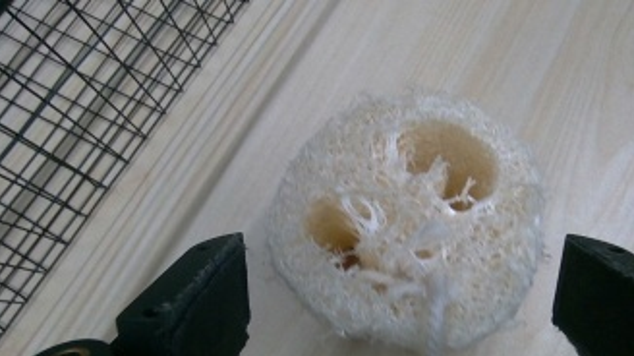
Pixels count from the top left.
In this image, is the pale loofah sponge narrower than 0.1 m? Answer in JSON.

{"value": true}

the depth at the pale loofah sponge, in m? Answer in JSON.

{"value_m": 0.089}

